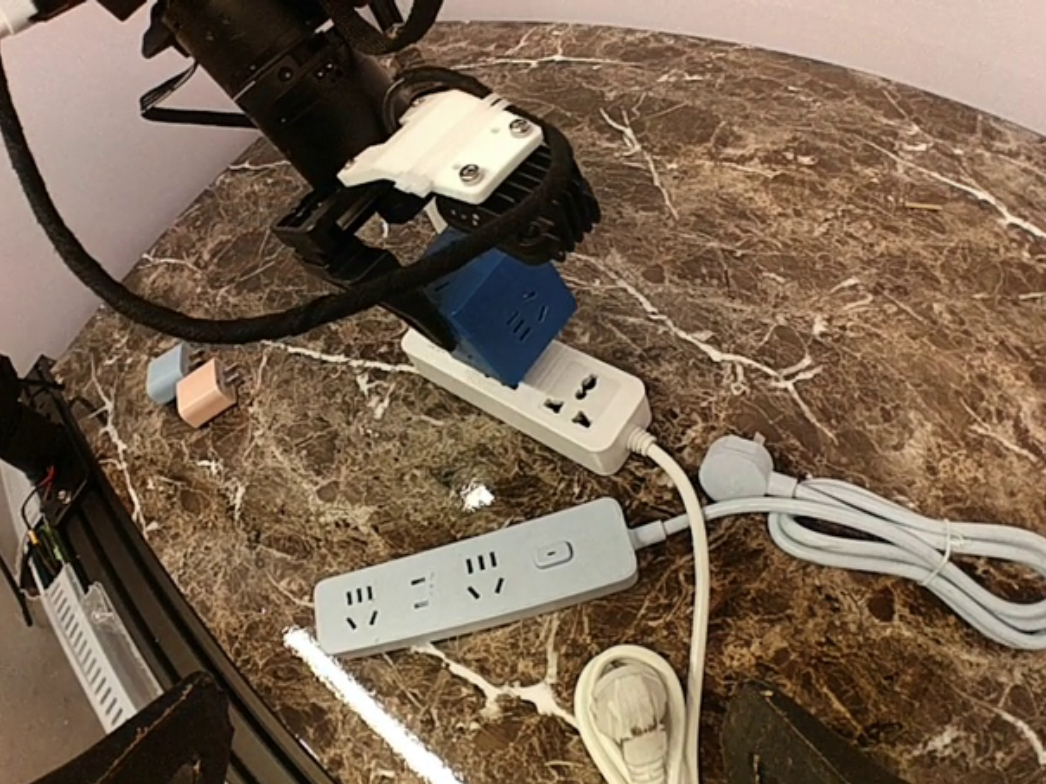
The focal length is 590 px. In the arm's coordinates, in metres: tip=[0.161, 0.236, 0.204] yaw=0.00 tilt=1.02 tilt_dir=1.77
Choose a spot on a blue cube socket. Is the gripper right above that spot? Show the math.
Blue cube socket: at (505, 307)
Going straight down, the gripper lands at: (595, 725)
Error right in the picture ≈ -0.020 m
Error up in the picture ≈ 0.182 m
Picture right, in the arm's axes = (cos(yaw), sin(yaw)) = (cos(0.00), sin(0.00)) = (1.000, 0.000)
Picture up, in the arm's axes = (-sin(yaw), cos(yaw)) = (0.000, 1.000)
Move = error right × picture right + error up × picture up = -0.020 × (1.000, 0.000) + 0.182 × (0.000, 1.000) = (-0.020, 0.182) m
New position = tip + move = (0.161, 0.236) + (-0.020, 0.182) = (0.141, 0.418) m
Length of the move = √((-0.020)² + 0.182²) = 0.183 m
Lined up (within 0.02 m)? 0.183 ≥ 0.02, so no
